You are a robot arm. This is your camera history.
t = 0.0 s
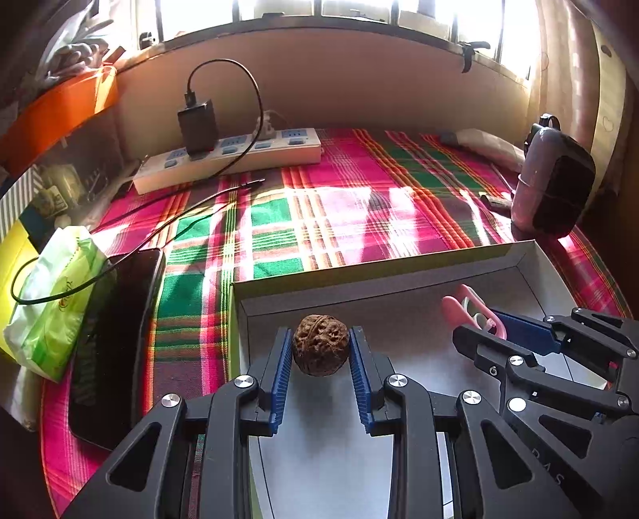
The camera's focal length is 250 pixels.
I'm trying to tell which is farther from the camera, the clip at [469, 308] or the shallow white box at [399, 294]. Comparing how far the clip at [469, 308] and the shallow white box at [399, 294] are from the camera, the farther is the shallow white box.
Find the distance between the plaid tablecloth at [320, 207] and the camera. The plaid tablecloth at [320, 207] sits 22.3 cm from the camera.
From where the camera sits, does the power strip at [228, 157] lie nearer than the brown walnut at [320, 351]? no
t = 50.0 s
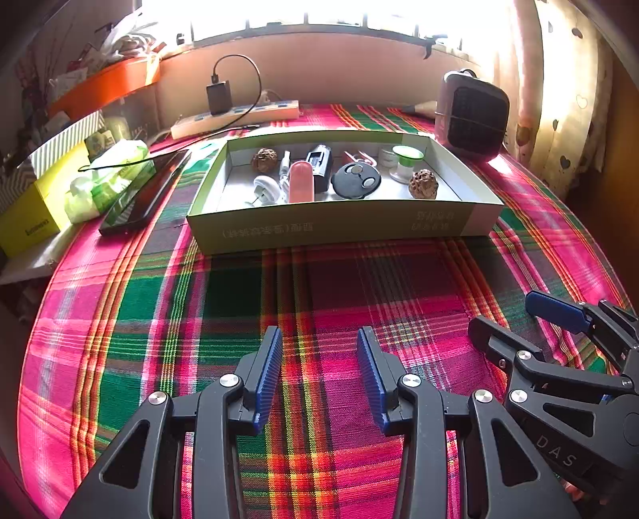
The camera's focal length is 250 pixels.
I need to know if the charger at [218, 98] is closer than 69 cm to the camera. yes
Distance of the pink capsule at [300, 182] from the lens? The distance from the camera to the pink capsule at [300, 182] is 17.4 cm.
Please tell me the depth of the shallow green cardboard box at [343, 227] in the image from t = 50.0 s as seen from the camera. The distance between the lens and the shallow green cardboard box at [343, 227] in the image from t = 50.0 s is 16.4 cm.
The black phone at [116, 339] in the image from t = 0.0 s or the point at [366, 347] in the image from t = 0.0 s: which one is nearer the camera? Of the black phone at [116, 339] in the image from t = 0.0 s and the point at [366, 347] in the image from t = 0.0 s, the one in front from the camera's view is the point at [366, 347] in the image from t = 0.0 s.
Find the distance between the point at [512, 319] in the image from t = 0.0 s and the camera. The point at [512, 319] in the image from t = 0.0 s is at a depth of 11.1 cm.
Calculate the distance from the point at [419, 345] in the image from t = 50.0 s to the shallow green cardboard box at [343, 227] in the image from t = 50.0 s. The distance from the point at [419, 345] in the image from t = 50.0 s to the shallow green cardboard box at [343, 227] in the image from t = 50.0 s is 9.0 cm.
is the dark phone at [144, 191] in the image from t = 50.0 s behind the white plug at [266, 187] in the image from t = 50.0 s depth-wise yes
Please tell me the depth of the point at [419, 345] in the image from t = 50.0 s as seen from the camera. The camera is separated from the point at [419, 345] in the image from t = 50.0 s by 12.5 cm.
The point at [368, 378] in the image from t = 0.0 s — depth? Measured from the camera, the point at [368, 378] in the image from t = 0.0 s is 8.0 cm away.
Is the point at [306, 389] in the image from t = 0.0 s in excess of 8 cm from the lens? yes
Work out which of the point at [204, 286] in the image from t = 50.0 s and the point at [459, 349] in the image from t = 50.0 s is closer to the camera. For the point at [204, 286] in the image from t = 50.0 s versus the point at [459, 349] in the image from t = 50.0 s, closer to the camera is the point at [459, 349] in the image from t = 50.0 s.
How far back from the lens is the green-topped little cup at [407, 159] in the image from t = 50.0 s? The green-topped little cup at [407, 159] in the image from t = 50.0 s is at a depth of 21.2 cm.
